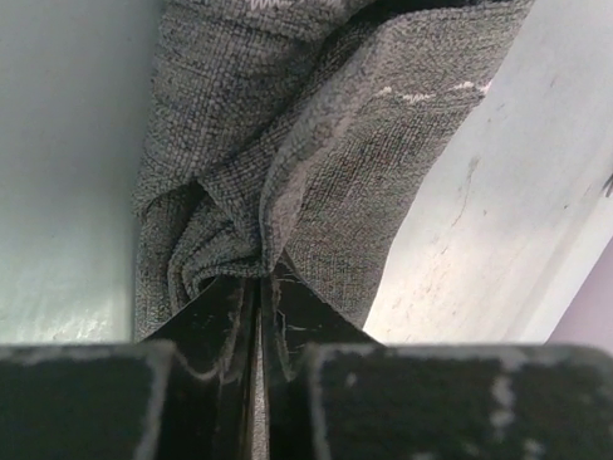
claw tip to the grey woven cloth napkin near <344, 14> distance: 0.073 m
